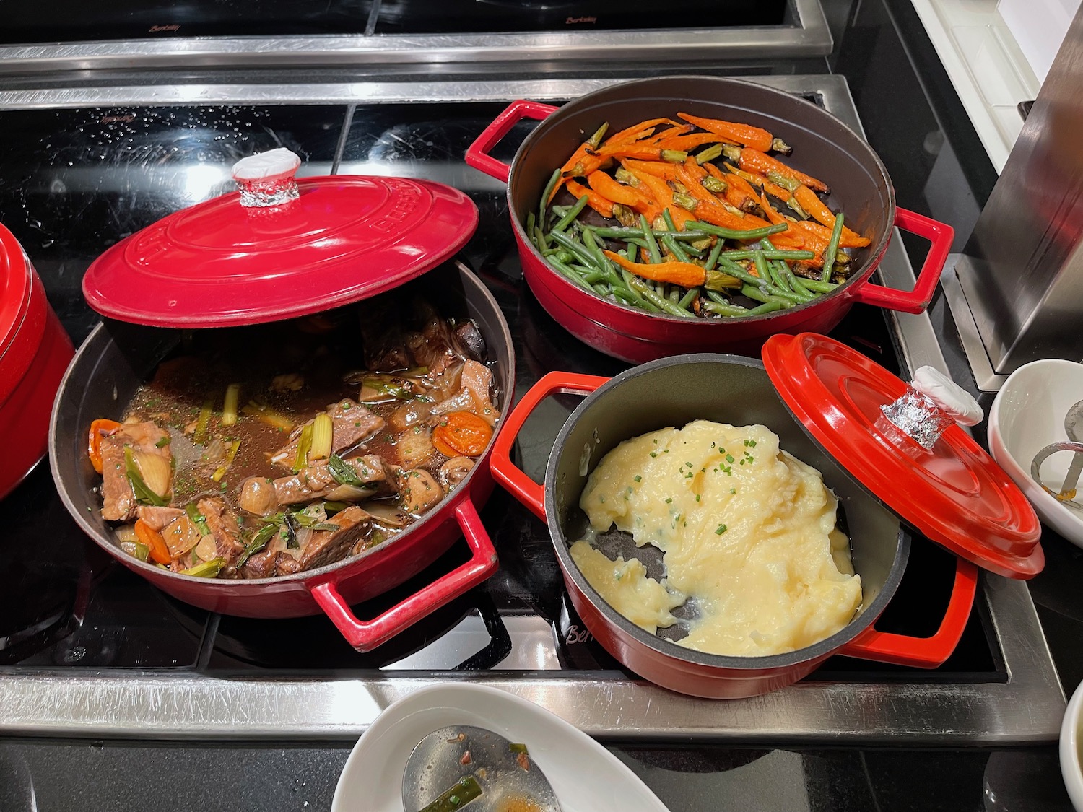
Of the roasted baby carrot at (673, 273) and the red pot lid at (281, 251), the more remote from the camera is the roasted baby carrot.
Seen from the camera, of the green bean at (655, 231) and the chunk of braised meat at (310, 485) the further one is the green bean.
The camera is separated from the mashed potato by 56.7 centimetres.
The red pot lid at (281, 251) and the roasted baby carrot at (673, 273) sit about 28.1 centimetres from each other.
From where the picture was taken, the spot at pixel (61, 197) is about 84.5 centimetres away.
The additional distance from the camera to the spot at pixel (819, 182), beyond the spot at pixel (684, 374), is 18.6 centimetres.
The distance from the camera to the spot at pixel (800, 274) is 73.2 centimetres.
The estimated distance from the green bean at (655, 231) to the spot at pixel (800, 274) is 11.6 centimetres.
